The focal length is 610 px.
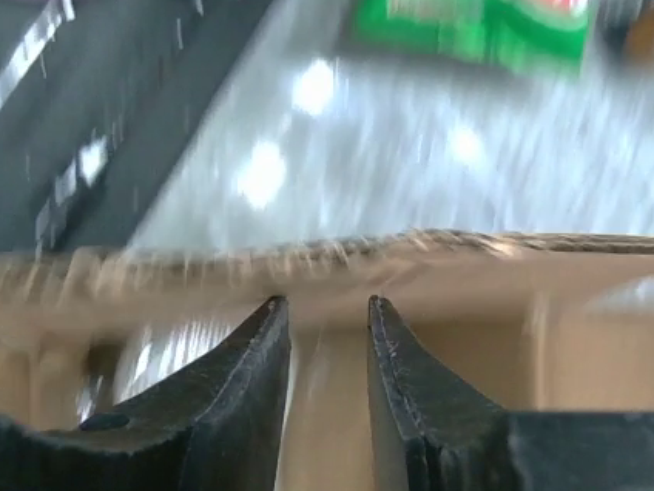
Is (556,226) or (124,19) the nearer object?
(124,19)

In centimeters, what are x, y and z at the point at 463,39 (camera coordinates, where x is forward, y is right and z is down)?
(35.7, 8.2, -12.3)

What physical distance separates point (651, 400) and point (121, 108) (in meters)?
0.307

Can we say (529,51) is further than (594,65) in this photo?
No

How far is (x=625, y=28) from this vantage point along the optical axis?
1.454 feet

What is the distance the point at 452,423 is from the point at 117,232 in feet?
1.052

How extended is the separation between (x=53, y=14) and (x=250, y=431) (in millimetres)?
317

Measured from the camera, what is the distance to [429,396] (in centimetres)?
8.6

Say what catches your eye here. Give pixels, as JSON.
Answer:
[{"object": "box wall", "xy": [614, 332]}]

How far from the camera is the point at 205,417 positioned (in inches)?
3.03

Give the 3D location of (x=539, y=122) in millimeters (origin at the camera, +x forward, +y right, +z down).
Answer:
(458, 163, -94)

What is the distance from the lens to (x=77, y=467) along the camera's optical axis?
44mm

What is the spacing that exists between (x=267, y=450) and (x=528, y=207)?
392 mm

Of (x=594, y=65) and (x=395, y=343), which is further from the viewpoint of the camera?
(x=594, y=65)

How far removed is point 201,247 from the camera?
14.95 inches

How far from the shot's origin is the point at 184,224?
37.5 cm

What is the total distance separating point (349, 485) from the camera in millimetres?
388

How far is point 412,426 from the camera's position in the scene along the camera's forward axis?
0.073 meters
